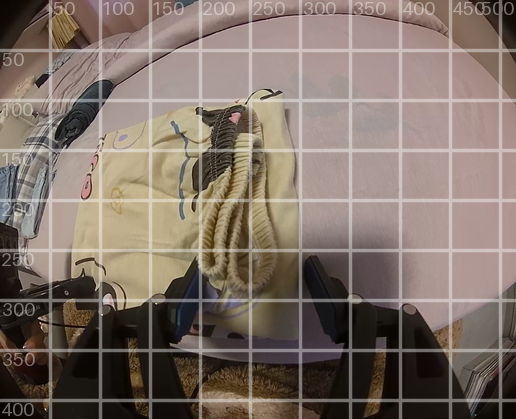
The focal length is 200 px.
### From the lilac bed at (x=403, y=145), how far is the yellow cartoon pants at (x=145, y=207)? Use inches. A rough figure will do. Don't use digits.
Eight inches.

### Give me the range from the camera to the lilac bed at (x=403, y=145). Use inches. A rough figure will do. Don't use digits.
Five inches.

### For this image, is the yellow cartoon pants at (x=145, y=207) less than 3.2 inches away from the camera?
No.

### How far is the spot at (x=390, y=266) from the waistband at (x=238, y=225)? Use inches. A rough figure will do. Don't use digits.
Four inches.

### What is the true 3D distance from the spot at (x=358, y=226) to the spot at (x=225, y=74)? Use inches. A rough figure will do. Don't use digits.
Ten inches.

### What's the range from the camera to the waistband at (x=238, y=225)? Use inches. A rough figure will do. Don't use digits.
Four inches.

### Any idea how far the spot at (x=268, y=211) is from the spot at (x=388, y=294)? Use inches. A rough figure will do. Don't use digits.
Four inches.

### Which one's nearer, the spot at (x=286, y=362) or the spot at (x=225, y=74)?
The spot at (x=286, y=362).

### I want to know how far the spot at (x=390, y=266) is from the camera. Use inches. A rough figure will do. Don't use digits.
Four inches.

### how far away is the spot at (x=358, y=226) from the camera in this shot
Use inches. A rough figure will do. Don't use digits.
Four inches.

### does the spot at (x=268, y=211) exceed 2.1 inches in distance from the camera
Yes.

